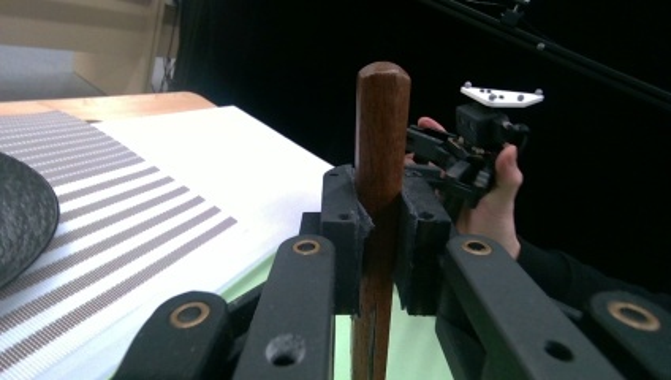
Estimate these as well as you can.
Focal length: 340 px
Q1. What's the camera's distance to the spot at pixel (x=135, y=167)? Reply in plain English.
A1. Looking through the camera, the spot at pixel (x=135, y=167) is about 0.385 m away.

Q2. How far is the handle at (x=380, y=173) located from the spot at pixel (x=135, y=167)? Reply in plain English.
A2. Between the handle at (x=380, y=173) and the spot at pixel (x=135, y=167), the distance is 0.379 m.

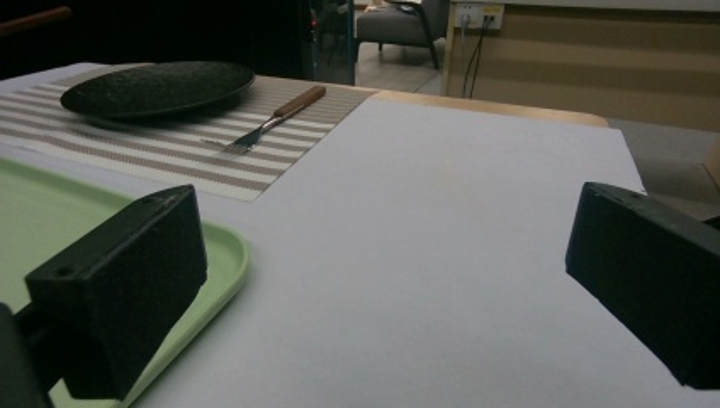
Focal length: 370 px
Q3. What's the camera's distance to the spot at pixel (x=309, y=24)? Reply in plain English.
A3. Looking through the camera, the spot at pixel (x=309, y=24) is about 1.561 m away.

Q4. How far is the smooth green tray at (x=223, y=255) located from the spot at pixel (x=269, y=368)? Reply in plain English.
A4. Between the smooth green tray at (x=223, y=255) and the spot at pixel (x=269, y=368), the distance is 0.078 m.

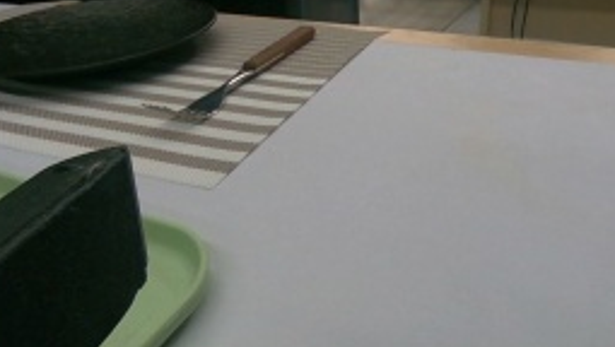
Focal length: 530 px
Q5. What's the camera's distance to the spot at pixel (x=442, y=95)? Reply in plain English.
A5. Looking through the camera, the spot at pixel (x=442, y=95) is about 0.354 m away.

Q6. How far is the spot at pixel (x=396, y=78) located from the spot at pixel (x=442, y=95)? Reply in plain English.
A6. Between the spot at pixel (x=396, y=78) and the spot at pixel (x=442, y=95), the distance is 0.044 m.

